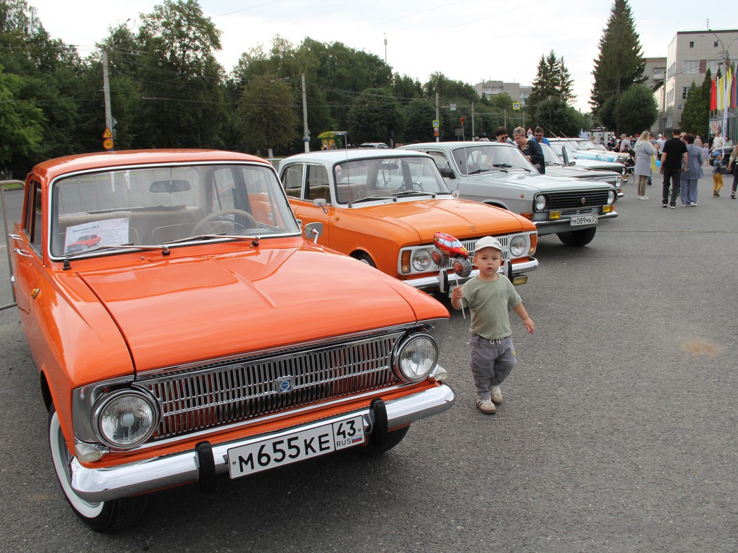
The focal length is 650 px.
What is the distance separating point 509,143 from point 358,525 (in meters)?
9.29

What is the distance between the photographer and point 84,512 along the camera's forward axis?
3.04 m

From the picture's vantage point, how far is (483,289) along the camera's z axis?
419 centimetres

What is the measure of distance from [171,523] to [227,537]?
1.07ft

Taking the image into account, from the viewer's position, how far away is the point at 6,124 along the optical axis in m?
41.9

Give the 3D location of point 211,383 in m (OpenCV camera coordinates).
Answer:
(-0.67, 0.45, 2.76)

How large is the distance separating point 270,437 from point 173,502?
0.94 meters

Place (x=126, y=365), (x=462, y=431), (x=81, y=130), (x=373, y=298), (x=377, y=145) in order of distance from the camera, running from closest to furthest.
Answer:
1. (x=126, y=365)
2. (x=373, y=298)
3. (x=462, y=431)
4. (x=377, y=145)
5. (x=81, y=130)

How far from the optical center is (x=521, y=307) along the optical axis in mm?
4294

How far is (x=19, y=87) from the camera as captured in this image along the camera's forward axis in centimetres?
4600

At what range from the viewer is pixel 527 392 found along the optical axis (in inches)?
184

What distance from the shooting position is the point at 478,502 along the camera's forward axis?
3.28 metres

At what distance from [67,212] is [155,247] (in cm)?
57

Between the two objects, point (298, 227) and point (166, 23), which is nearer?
point (298, 227)

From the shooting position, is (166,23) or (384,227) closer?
(384,227)

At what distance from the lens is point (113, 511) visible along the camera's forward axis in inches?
115

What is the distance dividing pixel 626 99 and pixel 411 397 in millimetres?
80693

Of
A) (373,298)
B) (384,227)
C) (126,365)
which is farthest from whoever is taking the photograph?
(384,227)

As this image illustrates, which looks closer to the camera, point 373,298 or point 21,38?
point 373,298

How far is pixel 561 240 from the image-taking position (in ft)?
36.9

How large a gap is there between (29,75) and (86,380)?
62229mm

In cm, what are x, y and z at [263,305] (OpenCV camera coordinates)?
(-49, 13, 300)

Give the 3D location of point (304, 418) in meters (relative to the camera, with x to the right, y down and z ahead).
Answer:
(-0.29, 0.64, 2.92)
